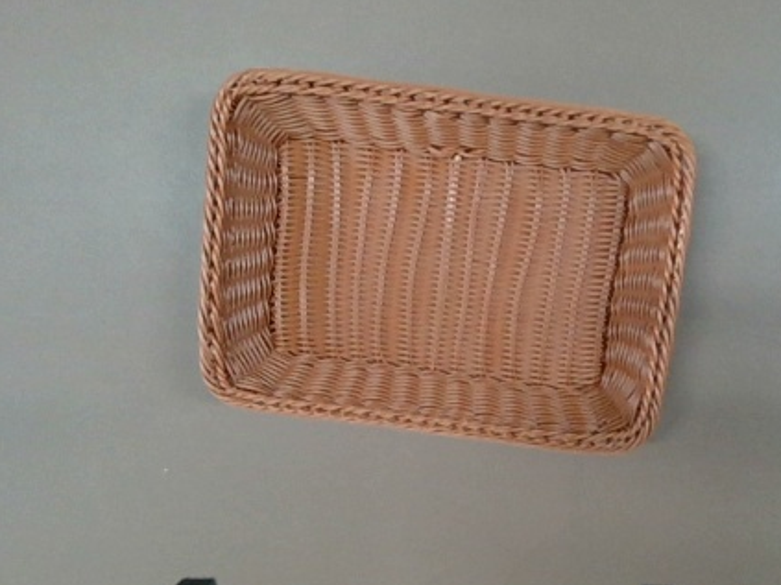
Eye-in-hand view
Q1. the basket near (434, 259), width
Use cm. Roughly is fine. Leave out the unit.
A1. 24

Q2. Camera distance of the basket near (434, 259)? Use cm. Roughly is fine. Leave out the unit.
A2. 57

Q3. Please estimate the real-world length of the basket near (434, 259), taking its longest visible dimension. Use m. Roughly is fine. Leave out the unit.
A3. 0.34

